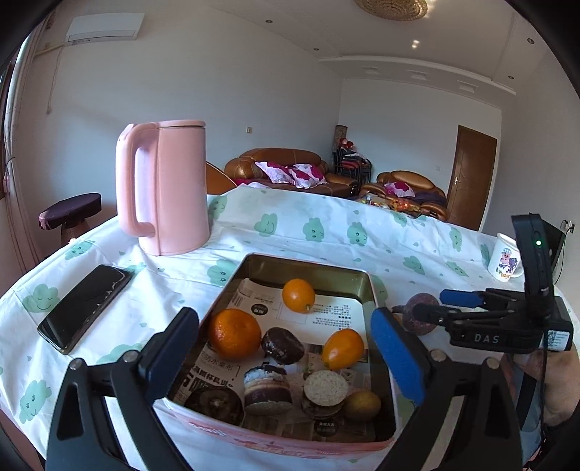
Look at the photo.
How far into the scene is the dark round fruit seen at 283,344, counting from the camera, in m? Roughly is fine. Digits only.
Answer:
0.17
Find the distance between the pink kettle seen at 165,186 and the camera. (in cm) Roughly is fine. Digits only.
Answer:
29
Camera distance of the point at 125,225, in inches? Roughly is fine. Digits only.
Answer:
10
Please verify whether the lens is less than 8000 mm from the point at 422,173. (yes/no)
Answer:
yes
